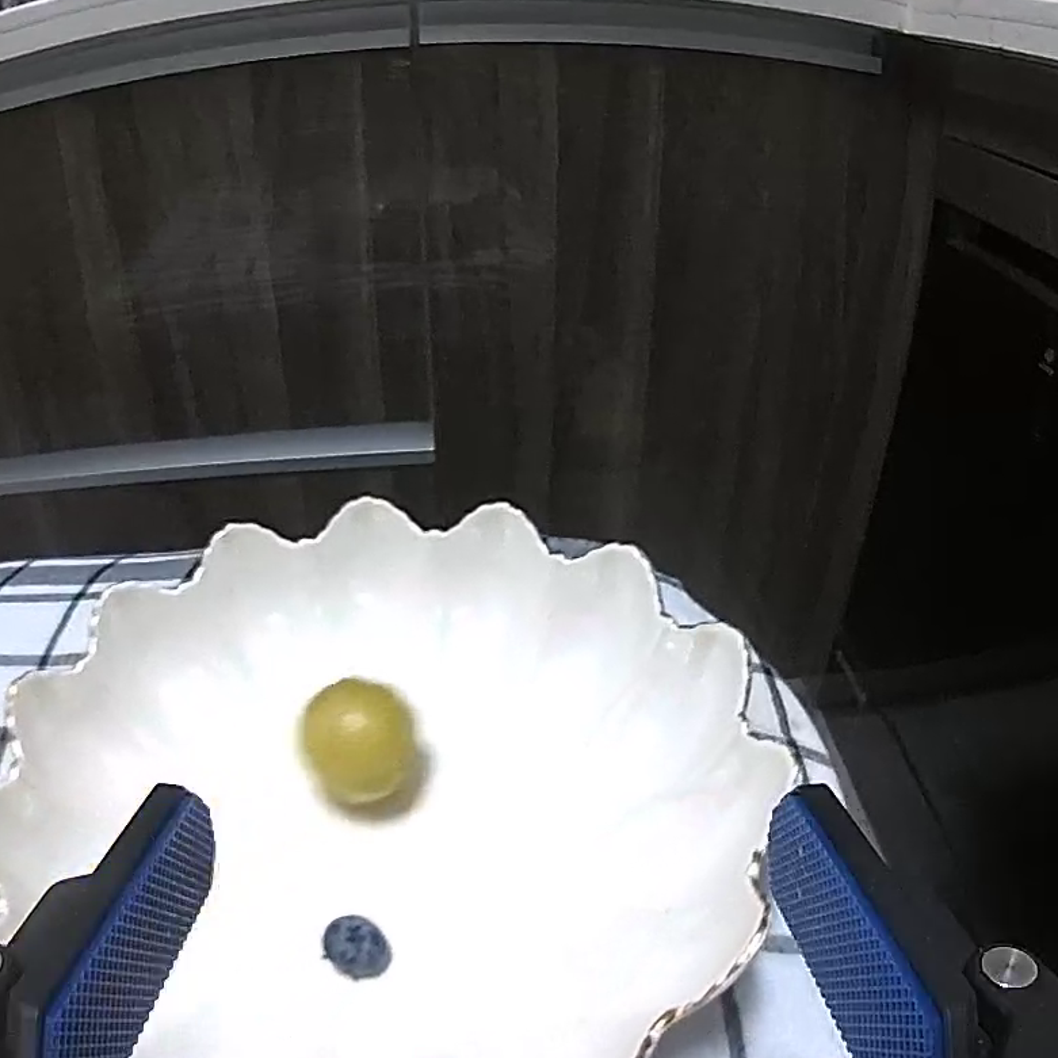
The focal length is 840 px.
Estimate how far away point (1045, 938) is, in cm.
46.6
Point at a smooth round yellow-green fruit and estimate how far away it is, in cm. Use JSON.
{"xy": [355, 747], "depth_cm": 29.6}
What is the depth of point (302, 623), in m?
0.374
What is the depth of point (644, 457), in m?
0.722
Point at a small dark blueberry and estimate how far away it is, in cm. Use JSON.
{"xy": [355, 946], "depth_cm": 25.7}
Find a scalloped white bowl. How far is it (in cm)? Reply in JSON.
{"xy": [589, 604], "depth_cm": 34.8}
